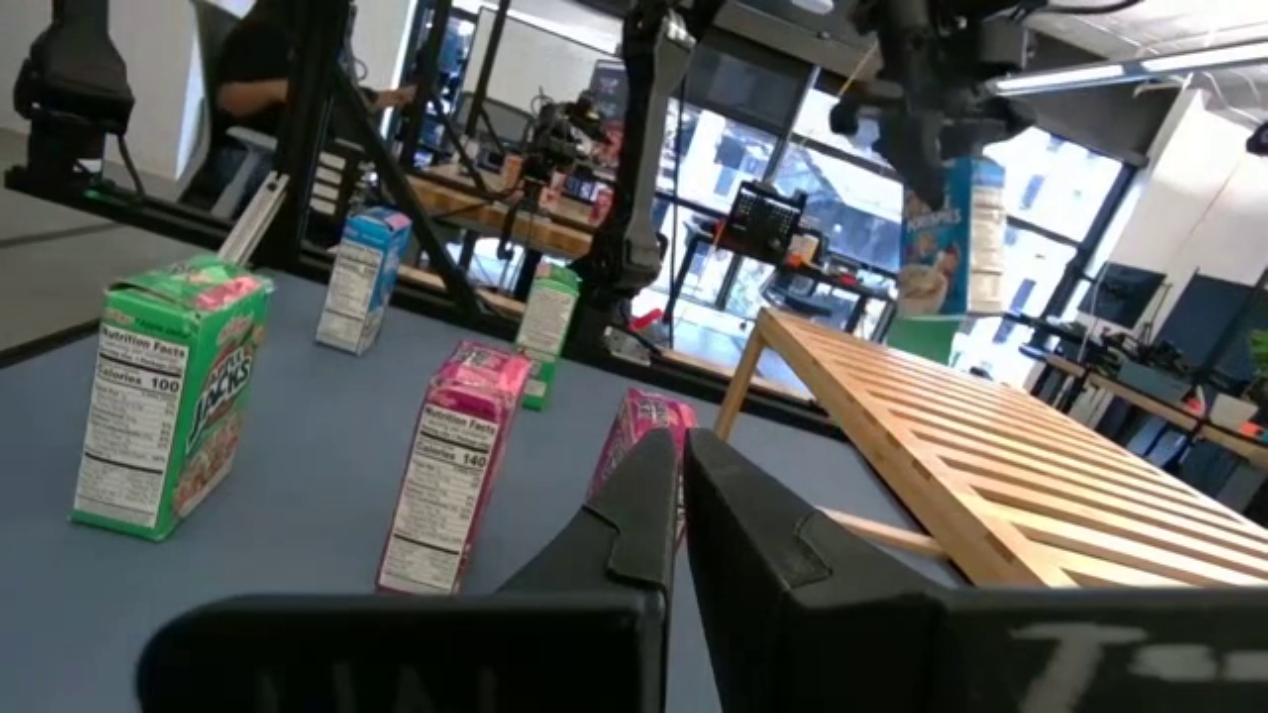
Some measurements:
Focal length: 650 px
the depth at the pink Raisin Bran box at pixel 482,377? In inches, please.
12.1 in
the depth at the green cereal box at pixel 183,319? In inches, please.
10.6 in
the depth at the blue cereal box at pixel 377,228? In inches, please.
21.5 in
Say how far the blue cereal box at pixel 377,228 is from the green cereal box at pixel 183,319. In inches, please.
11.5 in
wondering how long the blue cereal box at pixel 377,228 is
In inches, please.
5.0 in
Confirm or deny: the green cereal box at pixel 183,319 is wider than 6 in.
no
